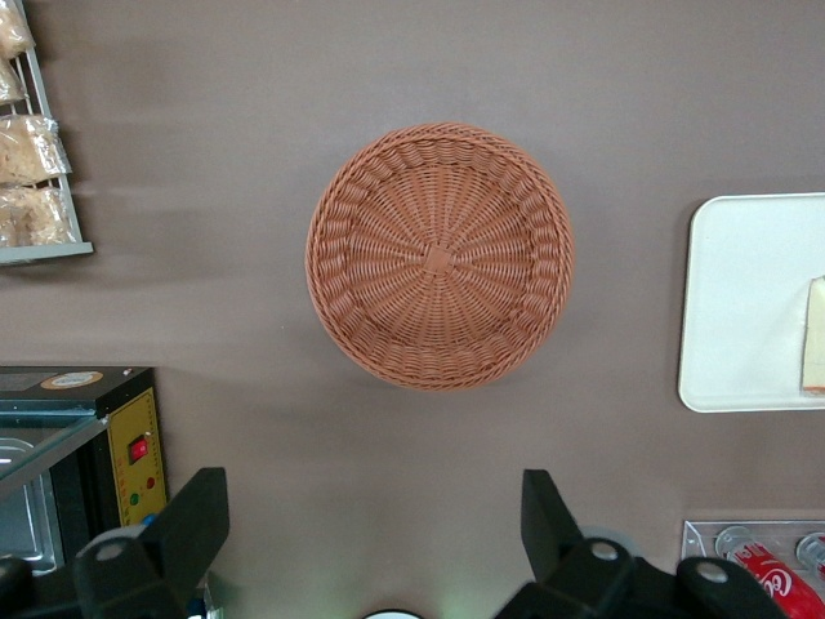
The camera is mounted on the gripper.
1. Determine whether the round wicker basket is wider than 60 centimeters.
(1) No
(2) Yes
1
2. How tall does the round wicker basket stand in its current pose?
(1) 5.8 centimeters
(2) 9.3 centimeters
1
